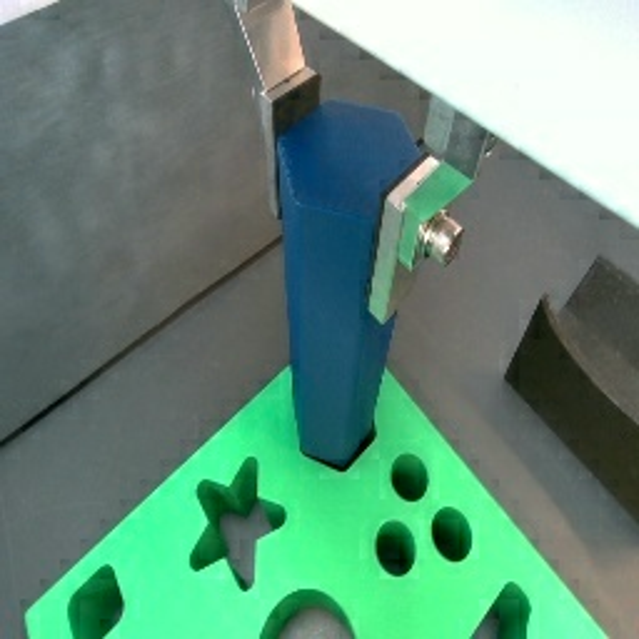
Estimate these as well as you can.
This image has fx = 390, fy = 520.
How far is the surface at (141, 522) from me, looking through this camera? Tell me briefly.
That's 22.9 cm.
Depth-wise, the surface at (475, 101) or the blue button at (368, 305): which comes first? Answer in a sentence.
I can't tell, because I don't see any blue button.
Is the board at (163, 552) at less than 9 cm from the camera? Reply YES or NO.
NO
